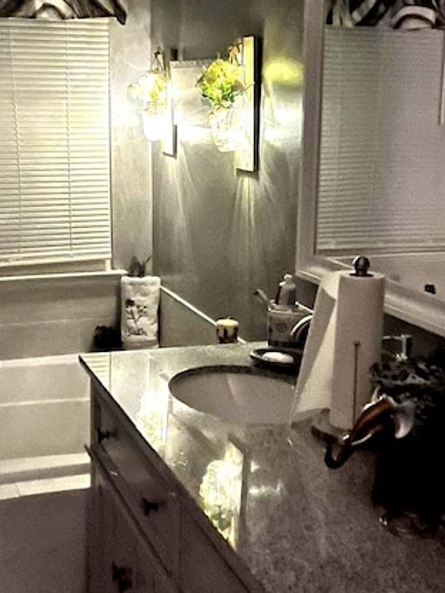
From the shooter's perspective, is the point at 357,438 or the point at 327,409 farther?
the point at 327,409

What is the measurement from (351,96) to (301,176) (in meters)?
0.27

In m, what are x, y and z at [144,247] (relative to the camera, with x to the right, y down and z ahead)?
(-0.31, -0.20, 3.54)

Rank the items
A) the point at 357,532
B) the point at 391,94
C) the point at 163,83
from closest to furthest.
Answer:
the point at 357,532 → the point at 391,94 → the point at 163,83

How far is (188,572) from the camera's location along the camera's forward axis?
4.91 ft

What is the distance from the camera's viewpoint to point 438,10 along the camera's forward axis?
1.67 meters

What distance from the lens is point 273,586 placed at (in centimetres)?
114

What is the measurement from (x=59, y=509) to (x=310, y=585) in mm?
1418

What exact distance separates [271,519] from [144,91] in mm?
2195

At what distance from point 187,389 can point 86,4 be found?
5.88 ft

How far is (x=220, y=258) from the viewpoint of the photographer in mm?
2828

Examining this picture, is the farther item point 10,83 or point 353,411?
point 10,83

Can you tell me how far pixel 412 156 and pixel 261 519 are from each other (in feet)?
2.73

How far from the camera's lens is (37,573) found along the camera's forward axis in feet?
7.97

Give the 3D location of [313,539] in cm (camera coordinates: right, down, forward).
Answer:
(13, 34, 125)

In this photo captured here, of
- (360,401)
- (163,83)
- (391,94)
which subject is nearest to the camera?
(360,401)

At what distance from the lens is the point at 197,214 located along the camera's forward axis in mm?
2999

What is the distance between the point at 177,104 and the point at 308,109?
0.99 m

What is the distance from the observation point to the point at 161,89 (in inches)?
122

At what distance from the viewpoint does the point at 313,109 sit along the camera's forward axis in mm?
2151

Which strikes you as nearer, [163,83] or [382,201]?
[382,201]

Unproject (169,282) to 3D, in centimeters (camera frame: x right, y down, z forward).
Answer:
(-20, -5, 333)

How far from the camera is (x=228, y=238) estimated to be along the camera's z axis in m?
2.75
